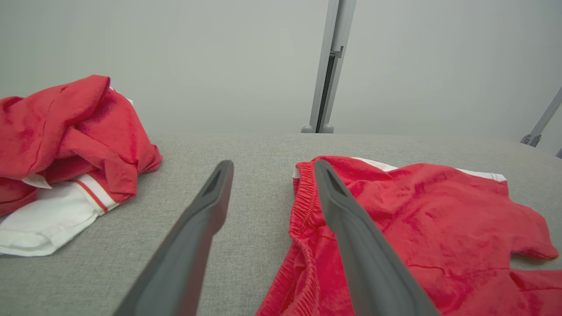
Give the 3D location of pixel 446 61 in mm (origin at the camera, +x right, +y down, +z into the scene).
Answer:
(554, -362, 696)

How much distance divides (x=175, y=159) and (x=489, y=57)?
3.384 ft

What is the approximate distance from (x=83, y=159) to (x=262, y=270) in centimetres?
22.4

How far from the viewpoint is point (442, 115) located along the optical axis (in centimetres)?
80.8

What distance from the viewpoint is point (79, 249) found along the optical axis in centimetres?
18.3

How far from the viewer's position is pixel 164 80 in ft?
2.027

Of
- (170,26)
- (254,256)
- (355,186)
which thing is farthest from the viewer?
(170,26)

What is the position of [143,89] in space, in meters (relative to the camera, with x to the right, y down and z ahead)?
(-0.410, -0.235, 0.623)

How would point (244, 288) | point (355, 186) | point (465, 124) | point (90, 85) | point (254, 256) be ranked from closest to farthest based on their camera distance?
point (244, 288) → point (254, 256) → point (355, 186) → point (90, 85) → point (465, 124)

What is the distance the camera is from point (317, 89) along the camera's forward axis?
2.286 ft

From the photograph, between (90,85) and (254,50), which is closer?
(90,85)

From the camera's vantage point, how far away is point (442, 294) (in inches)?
6.11

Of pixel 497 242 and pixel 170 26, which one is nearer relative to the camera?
pixel 497 242

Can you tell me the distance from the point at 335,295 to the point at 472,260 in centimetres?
12.6

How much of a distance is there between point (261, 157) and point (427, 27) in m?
0.706

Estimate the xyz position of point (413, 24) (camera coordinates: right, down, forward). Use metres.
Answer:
(0.401, -0.438, 0.629)

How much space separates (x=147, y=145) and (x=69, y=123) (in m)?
0.078

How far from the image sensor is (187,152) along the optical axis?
13.14 inches

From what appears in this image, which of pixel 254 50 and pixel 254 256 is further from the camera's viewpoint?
pixel 254 50

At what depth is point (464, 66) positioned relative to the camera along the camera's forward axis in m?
0.711

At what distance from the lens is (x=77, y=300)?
150mm

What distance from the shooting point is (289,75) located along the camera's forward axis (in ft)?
2.162

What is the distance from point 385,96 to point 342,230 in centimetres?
80.3
